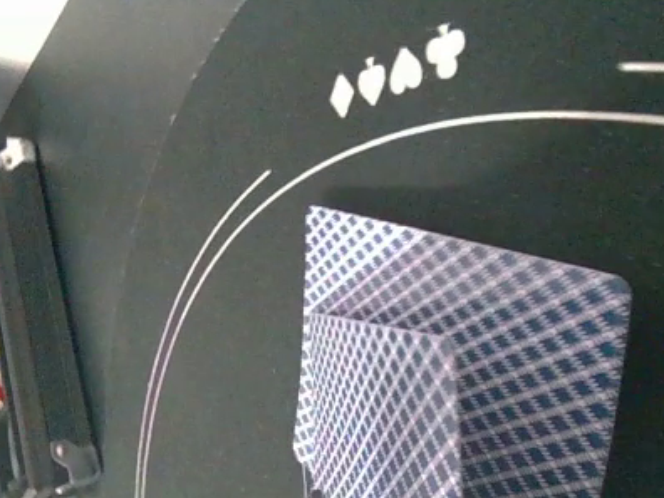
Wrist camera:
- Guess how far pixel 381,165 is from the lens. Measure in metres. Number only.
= 0.136
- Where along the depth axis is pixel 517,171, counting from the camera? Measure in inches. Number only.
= 4.2
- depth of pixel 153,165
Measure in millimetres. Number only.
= 244
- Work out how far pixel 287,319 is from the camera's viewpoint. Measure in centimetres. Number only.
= 16.9
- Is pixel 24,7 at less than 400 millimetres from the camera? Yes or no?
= Yes
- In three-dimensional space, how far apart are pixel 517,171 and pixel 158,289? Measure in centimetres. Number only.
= 16.9
